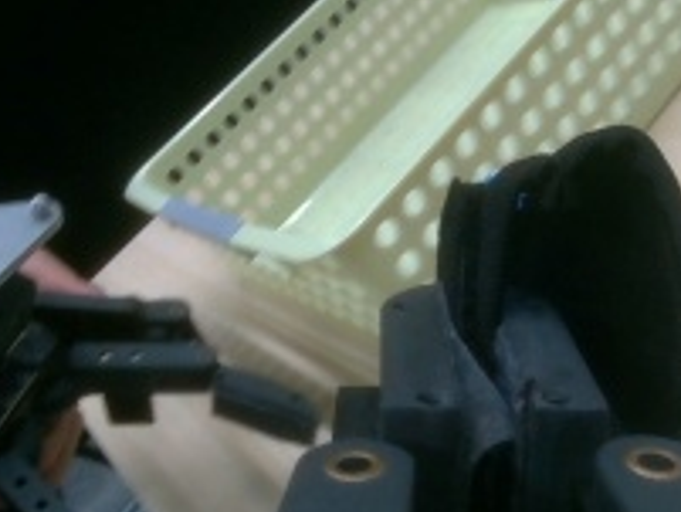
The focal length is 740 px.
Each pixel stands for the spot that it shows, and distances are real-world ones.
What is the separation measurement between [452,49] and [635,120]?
0.208m

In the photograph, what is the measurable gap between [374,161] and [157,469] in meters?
0.213

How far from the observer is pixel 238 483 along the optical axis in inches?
12.23

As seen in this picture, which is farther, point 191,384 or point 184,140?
point 184,140

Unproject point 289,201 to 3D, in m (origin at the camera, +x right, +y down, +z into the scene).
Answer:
(-0.030, -0.032, 0.452)

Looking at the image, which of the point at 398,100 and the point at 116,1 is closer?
the point at 398,100

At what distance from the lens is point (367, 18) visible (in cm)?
46.0

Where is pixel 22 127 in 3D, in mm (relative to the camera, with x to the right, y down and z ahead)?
(-339, -137, 821)

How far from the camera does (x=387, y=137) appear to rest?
45.7 cm

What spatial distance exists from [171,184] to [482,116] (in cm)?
20.9

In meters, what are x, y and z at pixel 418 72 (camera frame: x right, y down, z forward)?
(0.052, -0.120, 0.488)

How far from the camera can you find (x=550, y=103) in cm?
27.9

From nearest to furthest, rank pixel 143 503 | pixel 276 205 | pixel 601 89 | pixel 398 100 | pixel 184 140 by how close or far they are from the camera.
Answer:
pixel 601 89, pixel 143 503, pixel 184 140, pixel 276 205, pixel 398 100

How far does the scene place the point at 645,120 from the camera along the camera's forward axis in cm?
31.3

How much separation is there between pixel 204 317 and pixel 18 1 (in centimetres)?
53.6

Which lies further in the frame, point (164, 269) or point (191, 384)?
point (164, 269)

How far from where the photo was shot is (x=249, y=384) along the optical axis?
25.5 cm

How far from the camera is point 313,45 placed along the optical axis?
1.460ft

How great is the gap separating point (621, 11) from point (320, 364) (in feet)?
0.636

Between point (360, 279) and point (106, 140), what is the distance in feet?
2.275

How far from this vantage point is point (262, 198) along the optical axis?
1.455ft

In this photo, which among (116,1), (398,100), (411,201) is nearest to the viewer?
(411,201)

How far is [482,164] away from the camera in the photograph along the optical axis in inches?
10.44
